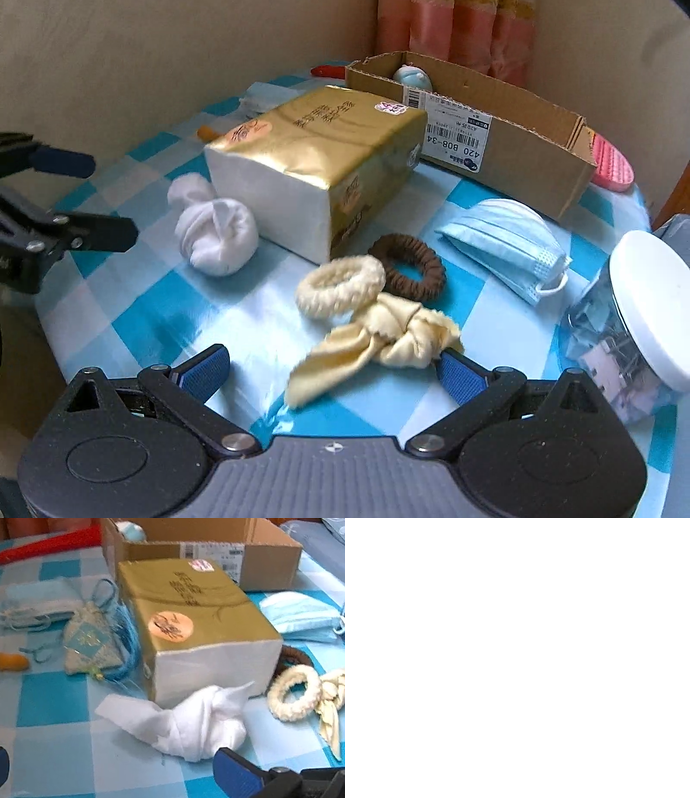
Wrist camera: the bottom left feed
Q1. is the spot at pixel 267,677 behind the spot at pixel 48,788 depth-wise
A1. yes

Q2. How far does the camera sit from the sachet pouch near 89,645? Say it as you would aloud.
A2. two hundred fifty-six millimetres

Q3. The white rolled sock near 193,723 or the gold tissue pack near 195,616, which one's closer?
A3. the white rolled sock

